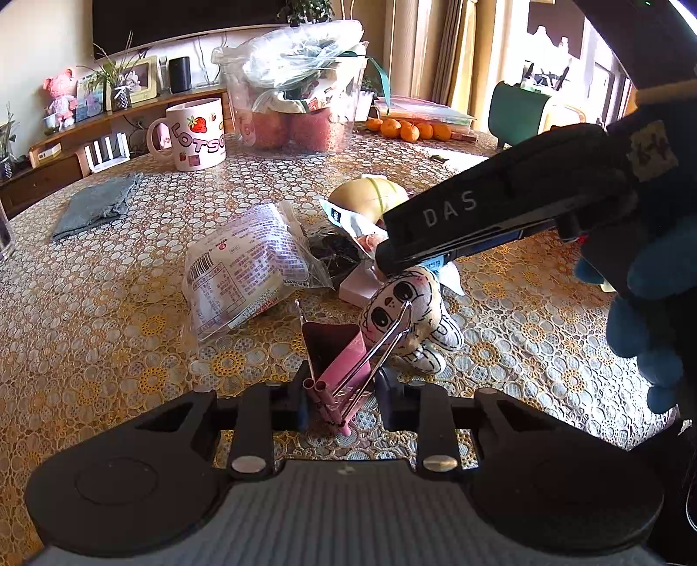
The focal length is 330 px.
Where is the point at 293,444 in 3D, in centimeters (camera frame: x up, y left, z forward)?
(-7.4, 2.5, 14.4)

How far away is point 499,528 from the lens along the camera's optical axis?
1.54 inches

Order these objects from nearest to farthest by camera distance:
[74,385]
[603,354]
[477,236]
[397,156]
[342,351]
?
[477,236] → [342,351] → [74,385] → [603,354] → [397,156]

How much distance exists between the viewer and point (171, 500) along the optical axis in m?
0.044

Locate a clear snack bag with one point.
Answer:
[243,270]

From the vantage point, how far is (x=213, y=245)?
0.189m

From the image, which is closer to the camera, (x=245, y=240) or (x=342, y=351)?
(x=342, y=351)

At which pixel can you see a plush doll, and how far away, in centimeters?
(409,314), 14.9 centimeters

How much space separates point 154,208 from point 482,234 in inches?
13.88

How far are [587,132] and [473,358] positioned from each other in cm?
14.9

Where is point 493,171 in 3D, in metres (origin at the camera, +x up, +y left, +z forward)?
(0.035, -0.044, 0.084)

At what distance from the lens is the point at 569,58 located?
1353mm

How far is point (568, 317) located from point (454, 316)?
103 millimetres

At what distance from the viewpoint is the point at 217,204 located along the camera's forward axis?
32.4 cm

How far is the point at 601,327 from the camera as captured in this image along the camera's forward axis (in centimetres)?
20.5

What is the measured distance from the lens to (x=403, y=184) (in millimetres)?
377

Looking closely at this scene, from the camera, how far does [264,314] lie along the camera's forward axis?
0.207 metres

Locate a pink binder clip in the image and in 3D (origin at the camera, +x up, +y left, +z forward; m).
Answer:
(335, 357), at (-0.027, 0.004, 0.131)

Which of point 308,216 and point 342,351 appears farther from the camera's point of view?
point 308,216

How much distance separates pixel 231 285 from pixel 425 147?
45.8cm
